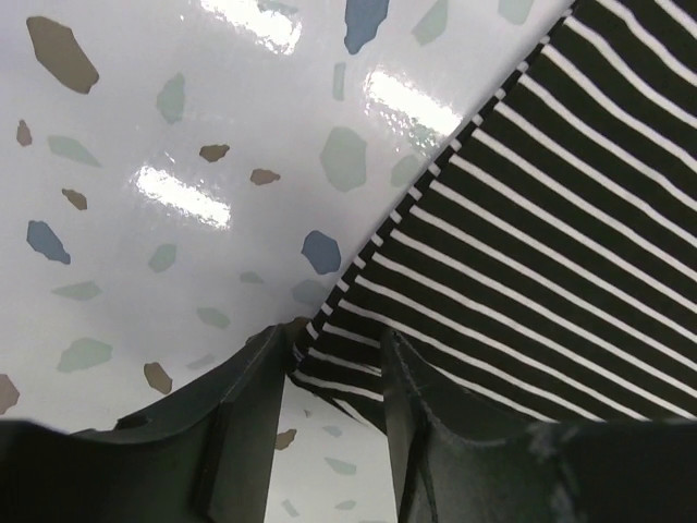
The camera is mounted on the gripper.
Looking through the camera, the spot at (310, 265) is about 14.4 centimeters away.
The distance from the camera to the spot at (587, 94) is 13.2 centimeters.
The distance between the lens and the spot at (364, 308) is 14.9 centimeters.
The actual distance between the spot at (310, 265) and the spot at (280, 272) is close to 1.1 centimeters.
